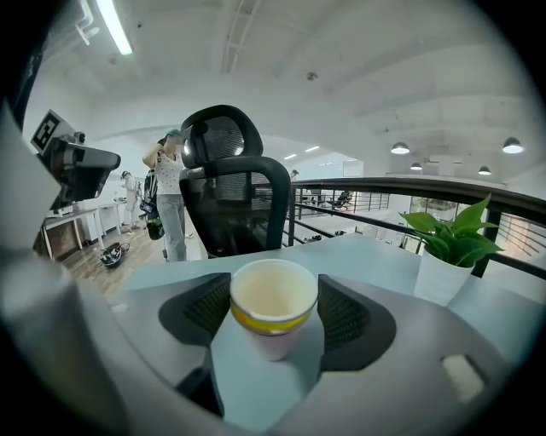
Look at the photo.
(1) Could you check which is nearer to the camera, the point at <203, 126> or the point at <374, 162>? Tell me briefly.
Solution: The point at <203, 126> is the nearer one.
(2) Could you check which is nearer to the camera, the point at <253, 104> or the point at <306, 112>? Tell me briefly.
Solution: The point at <253, 104> is the nearer one.
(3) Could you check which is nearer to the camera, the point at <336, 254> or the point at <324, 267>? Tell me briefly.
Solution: The point at <324, 267> is the nearer one.
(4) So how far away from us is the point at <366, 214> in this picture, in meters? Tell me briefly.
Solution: The point at <366, 214> sits about 4.72 m away.
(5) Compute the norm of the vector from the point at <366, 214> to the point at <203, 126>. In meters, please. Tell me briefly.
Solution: That's roughly 6.03 m.
